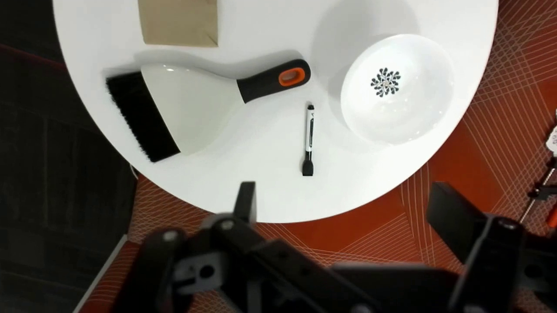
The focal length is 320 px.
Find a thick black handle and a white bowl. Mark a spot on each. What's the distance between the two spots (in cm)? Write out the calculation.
Thick black handle: pixel (289, 75), depth ≈ 44.3 cm
White bowl: pixel (395, 98), depth ≈ 47.5 cm
Gap in the image plane ≈ 16.1 cm
Depth gap = 47.5 - 44.3 = 3.2 cm
Straight-line distance = sqrt(gap in the image plane^2 + depth gap^2) = sqrt(16.1^2 + 3.2^2) = 16.4 cm
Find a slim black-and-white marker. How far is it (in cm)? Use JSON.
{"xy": [308, 164], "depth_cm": 52.5}
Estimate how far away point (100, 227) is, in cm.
151.0
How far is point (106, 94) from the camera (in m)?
0.475
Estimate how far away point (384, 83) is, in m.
0.463
